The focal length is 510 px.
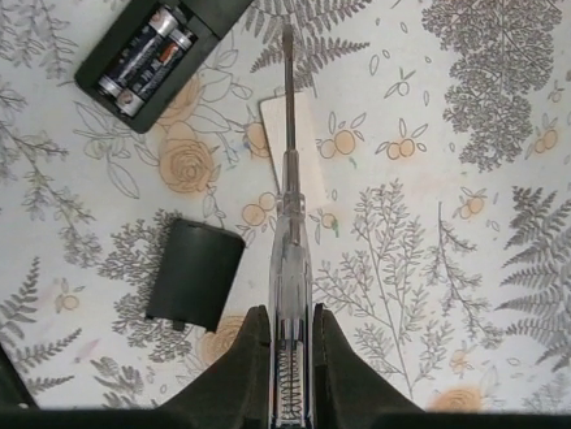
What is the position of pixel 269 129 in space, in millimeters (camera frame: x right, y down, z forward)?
(-7, -41, 255)

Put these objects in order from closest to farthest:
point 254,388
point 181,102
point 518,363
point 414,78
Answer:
1. point 254,388
2. point 181,102
3. point 414,78
4. point 518,363

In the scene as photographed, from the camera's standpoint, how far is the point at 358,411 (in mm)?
75

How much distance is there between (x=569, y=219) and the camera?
32.6cm

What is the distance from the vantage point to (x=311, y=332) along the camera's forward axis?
128 mm

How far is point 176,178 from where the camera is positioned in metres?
0.252

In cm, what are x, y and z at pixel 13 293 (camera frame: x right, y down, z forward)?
(-13.1, 3.8, 24.7)

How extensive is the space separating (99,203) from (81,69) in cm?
6.1

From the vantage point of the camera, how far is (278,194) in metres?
0.268

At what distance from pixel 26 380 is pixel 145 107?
154mm

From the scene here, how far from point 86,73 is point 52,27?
0.024 metres

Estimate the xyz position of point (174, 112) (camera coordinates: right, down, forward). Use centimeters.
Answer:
(-5.1, -4.7, 24.4)

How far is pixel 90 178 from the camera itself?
0.242 m

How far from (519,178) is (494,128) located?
0.125ft

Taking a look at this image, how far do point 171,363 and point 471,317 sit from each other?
7.56 inches

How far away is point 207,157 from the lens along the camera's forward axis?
0.832ft

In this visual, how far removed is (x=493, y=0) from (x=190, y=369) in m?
0.257

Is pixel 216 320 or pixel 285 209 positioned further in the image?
pixel 216 320

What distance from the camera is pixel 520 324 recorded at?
0.340m

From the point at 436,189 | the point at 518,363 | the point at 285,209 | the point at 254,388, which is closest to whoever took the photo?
the point at 254,388

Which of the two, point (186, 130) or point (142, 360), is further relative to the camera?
point (142, 360)

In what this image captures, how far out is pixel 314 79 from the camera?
0.257 m
